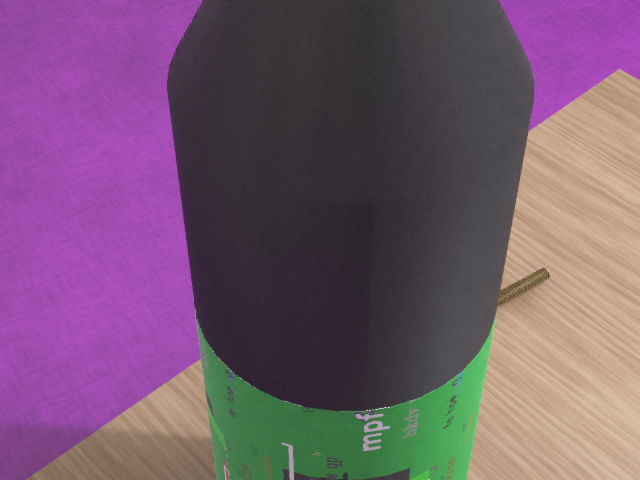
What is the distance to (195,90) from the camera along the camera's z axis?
0.250 meters

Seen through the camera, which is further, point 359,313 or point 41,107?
point 41,107

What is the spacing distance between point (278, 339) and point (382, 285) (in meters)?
0.035

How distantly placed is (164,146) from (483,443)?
24.2cm

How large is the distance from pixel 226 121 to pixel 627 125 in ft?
1.357

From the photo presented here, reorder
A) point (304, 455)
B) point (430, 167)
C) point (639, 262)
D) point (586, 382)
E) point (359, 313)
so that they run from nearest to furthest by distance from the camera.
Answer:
point (430, 167) < point (359, 313) < point (304, 455) < point (586, 382) < point (639, 262)

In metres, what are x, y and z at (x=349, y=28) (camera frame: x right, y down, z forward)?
(0.006, -0.043, 0.227)

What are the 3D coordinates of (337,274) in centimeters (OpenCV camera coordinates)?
(0.4, 0.8, 25.6)

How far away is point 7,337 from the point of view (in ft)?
1.676

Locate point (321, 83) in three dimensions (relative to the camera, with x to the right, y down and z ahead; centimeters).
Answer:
(0.0, -3.2, 23.1)

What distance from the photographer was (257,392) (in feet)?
0.987

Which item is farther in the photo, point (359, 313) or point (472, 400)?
point (472, 400)

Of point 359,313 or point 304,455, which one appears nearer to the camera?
point 359,313

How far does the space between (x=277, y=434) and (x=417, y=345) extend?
0.055 meters

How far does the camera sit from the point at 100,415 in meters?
0.482

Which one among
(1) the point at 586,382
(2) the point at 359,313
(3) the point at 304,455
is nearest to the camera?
(2) the point at 359,313

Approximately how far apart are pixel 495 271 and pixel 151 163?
336mm

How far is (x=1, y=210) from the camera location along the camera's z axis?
0.567 m

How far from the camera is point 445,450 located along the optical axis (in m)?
0.329

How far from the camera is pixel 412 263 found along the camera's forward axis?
256mm

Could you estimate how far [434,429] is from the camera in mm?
315

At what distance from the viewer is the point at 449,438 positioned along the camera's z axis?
0.326 m

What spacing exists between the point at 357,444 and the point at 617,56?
41.7cm
